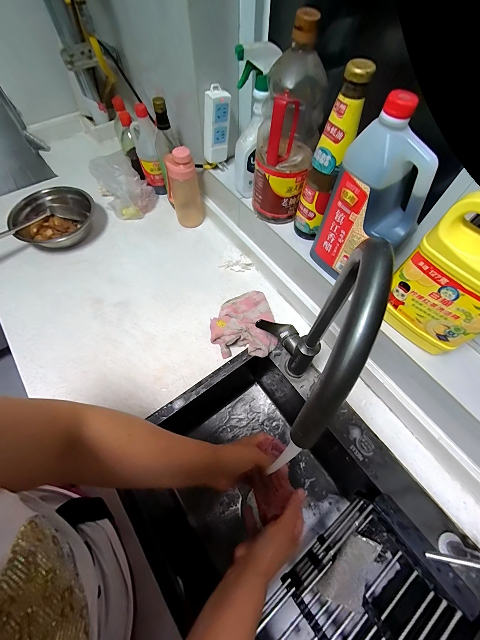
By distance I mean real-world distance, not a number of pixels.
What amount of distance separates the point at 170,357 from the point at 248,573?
1.246 ft

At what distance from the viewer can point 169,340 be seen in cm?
58.4

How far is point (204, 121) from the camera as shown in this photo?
0.622 m

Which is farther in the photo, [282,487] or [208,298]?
[208,298]

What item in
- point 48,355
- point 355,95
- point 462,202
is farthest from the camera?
point 48,355

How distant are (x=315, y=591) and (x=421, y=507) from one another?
0.814ft

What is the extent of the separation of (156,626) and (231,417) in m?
0.395

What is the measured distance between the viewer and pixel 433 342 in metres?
0.410

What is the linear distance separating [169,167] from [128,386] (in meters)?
0.535

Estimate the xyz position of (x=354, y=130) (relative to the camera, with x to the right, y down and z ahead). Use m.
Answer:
(0.175, -0.290, 0.400)

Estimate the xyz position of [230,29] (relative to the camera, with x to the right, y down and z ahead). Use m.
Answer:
(-0.021, -0.606, 0.551)

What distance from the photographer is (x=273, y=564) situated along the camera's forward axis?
326 mm

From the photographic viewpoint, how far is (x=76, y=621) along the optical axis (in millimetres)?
190

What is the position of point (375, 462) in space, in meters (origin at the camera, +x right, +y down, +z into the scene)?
(0.259, 0.275, 0.483)

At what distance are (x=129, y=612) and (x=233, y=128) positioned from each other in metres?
0.911

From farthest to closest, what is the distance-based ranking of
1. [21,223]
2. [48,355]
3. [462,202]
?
1. [21,223]
2. [48,355]
3. [462,202]

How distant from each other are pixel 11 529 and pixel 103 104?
1.494 m

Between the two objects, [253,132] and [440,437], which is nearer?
[440,437]

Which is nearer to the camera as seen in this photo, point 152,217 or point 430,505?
point 430,505

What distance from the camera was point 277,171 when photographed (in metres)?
0.494

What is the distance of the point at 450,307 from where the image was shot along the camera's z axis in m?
0.357

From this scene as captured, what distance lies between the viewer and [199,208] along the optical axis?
81.2 centimetres

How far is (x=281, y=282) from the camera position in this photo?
0.646m
